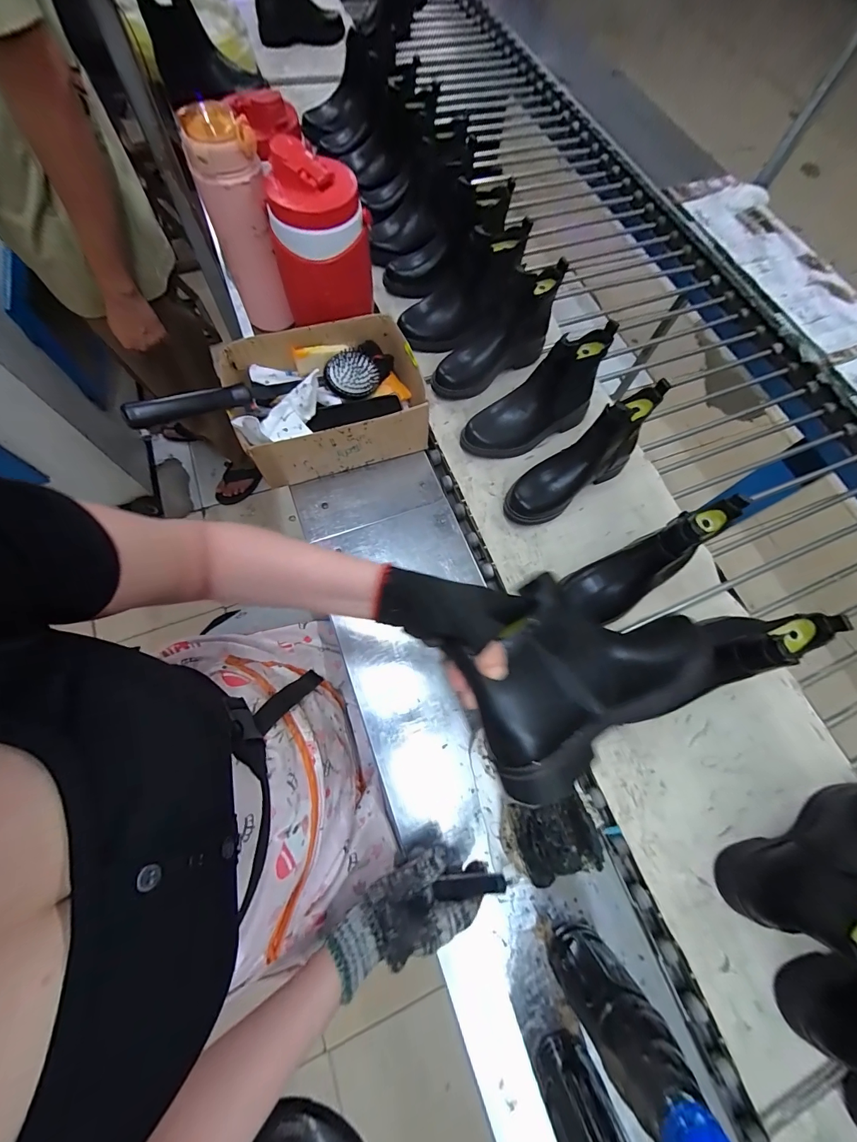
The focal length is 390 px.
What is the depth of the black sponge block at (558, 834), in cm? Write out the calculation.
Opposite edges: (500, 839), (601, 840)
Real span ~ 11.5 cm
Apparent span = sqrt((601 - 500)**2 + (840 - 839)**2) = 101 px
Distance = focal length * real span / apparent span = 390 * 11.5 / 101 = 44.4 cm
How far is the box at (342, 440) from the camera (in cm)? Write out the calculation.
Opposite edges: (236, 429), (424, 382)
Real span ~ 31.2 cm
Apparent span = sqrt((424 - 236)**2 + (429 - 382)**2) = 194 px
Distance = focal length * real span / apparent span = 390 * 31.2 / 194 = 62.7 cm
